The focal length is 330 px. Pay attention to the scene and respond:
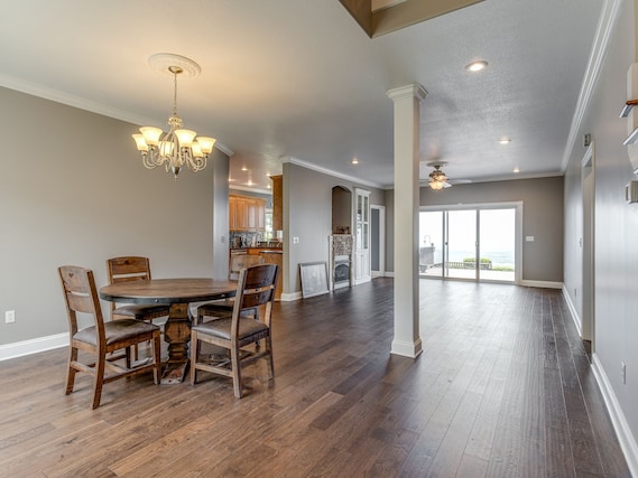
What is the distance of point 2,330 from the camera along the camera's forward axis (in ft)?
9.99

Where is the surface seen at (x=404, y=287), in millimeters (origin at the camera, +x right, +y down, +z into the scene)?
(818, 466, 3238)

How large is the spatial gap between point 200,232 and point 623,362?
454cm

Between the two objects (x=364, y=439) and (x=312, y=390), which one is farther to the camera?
(x=312, y=390)

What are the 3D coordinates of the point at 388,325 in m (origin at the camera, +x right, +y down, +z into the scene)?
(0.91, 1.13, 4.41)

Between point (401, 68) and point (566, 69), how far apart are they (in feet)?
4.65

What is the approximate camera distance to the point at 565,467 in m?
1.70

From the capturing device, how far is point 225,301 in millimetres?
3372

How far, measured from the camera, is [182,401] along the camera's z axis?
2319mm

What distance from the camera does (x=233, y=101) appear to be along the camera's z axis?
353 cm

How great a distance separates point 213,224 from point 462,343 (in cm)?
366

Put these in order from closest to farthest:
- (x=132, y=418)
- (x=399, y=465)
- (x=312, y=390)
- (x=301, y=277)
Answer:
(x=399, y=465) < (x=132, y=418) < (x=312, y=390) < (x=301, y=277)

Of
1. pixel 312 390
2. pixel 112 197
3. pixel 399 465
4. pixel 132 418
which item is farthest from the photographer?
pixel 112 197

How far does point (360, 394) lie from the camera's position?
2.46 m

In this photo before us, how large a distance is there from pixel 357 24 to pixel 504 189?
7240mm

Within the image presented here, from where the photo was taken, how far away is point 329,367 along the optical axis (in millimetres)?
2962

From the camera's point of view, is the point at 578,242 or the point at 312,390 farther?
the point at 578,242

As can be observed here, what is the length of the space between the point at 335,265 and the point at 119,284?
498 cm

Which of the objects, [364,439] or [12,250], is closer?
[364,439]

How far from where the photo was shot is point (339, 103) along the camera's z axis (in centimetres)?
361

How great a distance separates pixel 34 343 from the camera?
3.24 meters

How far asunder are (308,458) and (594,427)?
5.78 feet

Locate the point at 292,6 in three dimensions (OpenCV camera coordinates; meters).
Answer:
(-0.17, -1.45, 2.09)
